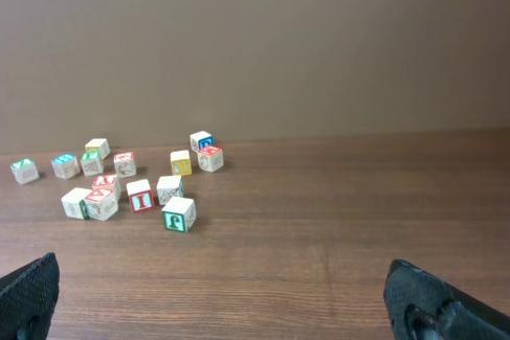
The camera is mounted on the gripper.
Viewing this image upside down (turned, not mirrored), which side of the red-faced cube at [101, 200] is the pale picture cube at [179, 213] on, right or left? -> left
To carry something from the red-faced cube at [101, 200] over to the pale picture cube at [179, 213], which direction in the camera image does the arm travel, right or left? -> right
